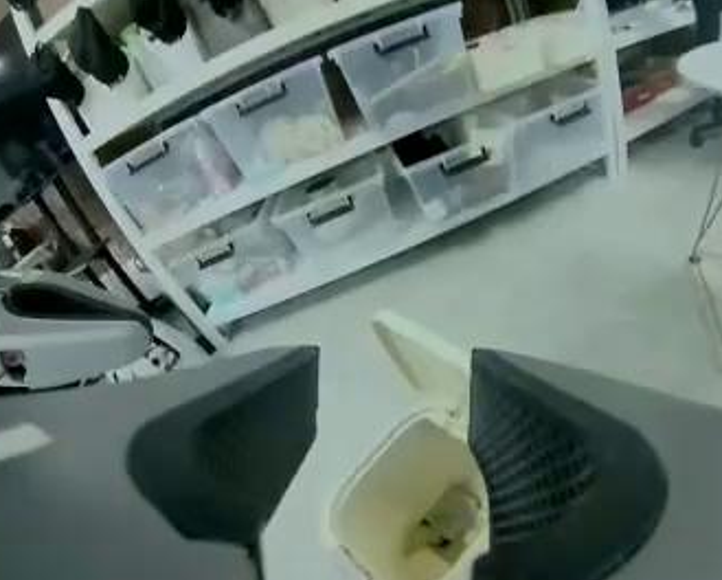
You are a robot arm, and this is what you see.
Could you estimate how far the point at <679, 108> is from the camera? Answer: About 0.985 m
What distance separates the point at <483, 12> from the camera? Answer: About 1.175 m
Quick one: how much further out is the point at <145, 185> than the point at <106, 332>? Answer: About 0.886 m
Of the point at <385, 460> and the point at <187, 343>, which is a longer way from the camera? Answer: The point at <187, 343>
Could you work out the distance between the point at <106, 332> and the point at <145, 185>? Answer: About 1.154 m
